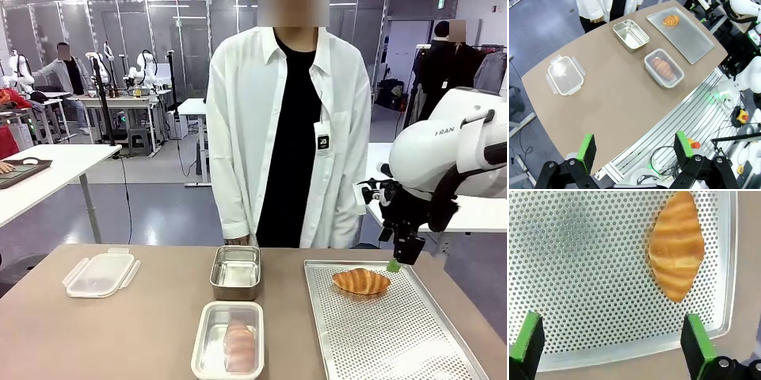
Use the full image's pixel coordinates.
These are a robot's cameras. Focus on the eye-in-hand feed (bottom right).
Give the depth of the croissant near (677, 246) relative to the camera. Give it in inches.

about 11.3in

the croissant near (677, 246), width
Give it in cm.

about 7.1cm

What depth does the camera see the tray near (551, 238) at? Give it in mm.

about 302mm

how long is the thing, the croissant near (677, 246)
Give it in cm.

about 14.4cm

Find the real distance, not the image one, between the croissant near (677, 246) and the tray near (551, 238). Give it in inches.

about 6.1in

